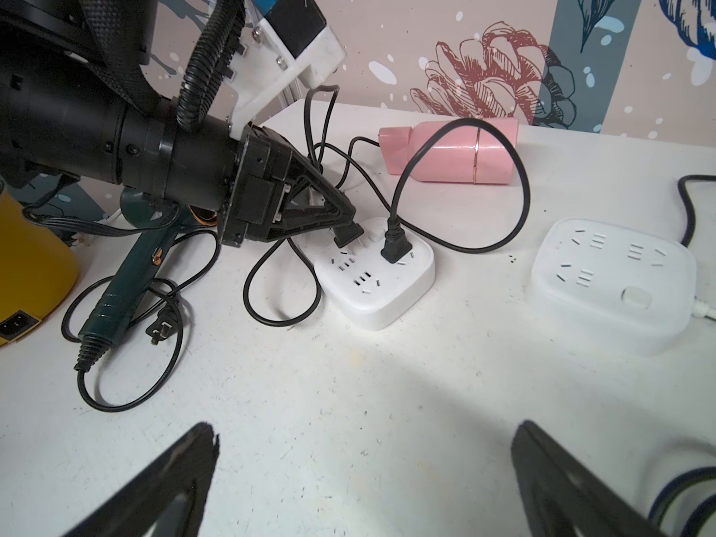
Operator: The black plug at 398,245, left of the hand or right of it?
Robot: Right
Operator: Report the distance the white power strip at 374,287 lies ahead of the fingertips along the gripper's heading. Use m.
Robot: About 0.164 m
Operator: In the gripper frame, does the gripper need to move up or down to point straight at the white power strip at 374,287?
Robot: Down
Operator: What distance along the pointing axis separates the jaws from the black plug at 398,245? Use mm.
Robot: About 188 mm
